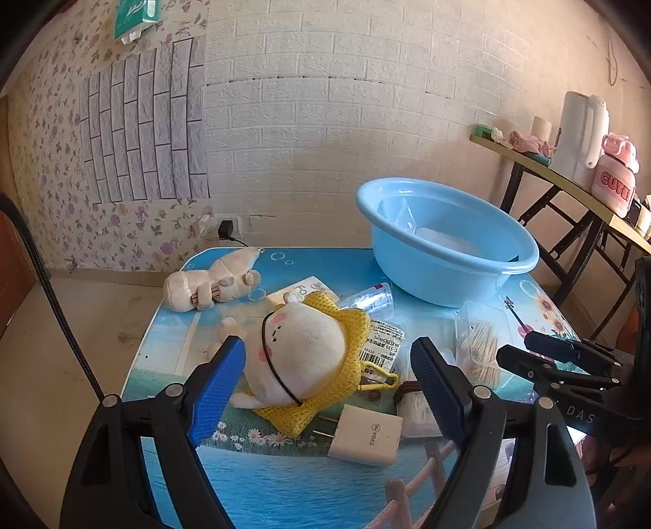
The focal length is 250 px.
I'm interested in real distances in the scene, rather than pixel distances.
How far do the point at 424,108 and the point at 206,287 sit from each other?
0.775 metres

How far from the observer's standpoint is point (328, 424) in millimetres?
166

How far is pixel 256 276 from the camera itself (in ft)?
0.866

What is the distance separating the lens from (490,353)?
0.208 metres

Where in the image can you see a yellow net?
(356, 330)

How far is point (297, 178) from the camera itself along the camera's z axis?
0.765 m

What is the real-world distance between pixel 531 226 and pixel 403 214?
71.5 cm

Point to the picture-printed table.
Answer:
(285,488)

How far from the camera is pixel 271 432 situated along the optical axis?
15.7cm

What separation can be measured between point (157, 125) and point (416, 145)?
0.877 m

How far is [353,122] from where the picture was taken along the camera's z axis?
0.654 metres

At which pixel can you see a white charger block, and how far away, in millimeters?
(366, 433), 139 millimeters

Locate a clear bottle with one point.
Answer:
[368,301]

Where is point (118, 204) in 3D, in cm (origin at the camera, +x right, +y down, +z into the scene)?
(-88.2, -28.6, 75.3)

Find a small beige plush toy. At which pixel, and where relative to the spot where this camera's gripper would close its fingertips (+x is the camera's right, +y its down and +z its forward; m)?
(212, 283), offset (-0.117, -0.023, 0.107)

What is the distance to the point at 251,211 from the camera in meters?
0.831

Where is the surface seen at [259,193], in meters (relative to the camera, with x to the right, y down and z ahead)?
(-0.225, -0.265, 0.790)

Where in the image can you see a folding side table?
(570, 183)

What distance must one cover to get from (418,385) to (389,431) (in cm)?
4.0

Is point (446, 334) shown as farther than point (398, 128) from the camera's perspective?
No

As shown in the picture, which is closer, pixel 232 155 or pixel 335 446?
pixel 335 446

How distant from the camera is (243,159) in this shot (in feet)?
2.340

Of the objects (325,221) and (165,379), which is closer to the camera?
(165,379)
